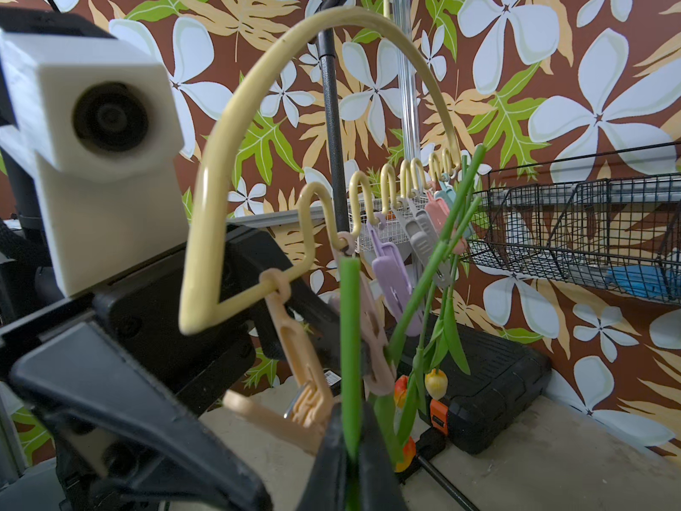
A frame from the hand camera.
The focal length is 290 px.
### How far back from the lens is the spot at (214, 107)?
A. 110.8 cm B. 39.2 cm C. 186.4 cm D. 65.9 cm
D

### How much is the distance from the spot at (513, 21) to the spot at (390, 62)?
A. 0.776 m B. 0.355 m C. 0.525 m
B

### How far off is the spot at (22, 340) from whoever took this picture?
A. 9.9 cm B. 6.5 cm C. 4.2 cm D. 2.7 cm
A

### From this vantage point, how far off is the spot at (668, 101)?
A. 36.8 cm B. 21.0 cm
A

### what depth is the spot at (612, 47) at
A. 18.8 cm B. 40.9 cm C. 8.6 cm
B

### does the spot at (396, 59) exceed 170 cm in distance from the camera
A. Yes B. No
B

